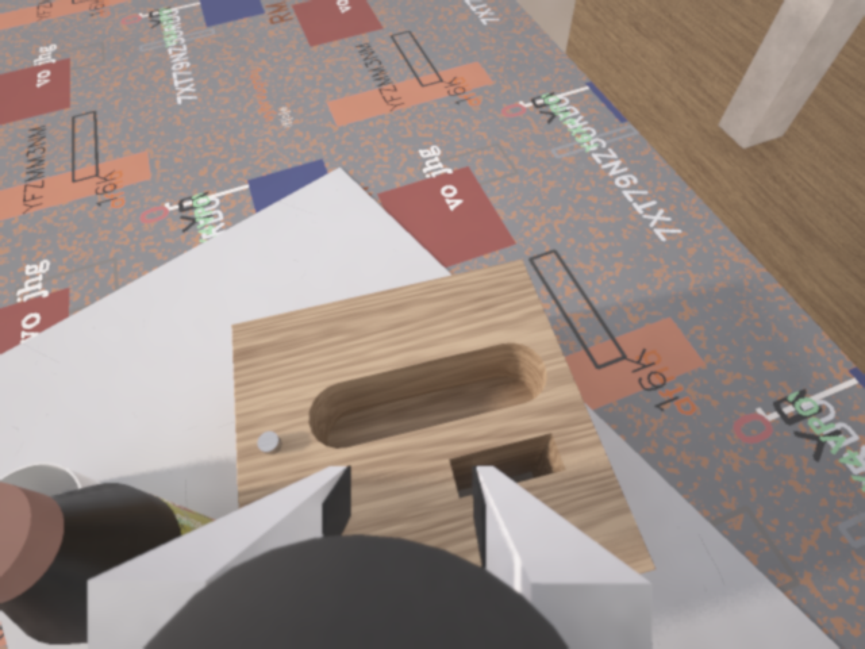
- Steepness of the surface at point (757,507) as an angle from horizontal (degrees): 0°
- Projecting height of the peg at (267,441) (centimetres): 0.6 centimeters
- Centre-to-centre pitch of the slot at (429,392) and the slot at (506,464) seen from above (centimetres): 4.9 centimeters
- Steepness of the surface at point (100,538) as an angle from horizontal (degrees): 68°
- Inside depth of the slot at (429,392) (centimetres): 4.1 centimeters
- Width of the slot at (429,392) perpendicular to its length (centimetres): 3.3 centimeters
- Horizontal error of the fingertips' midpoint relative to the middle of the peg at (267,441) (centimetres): 7.6 centimeters
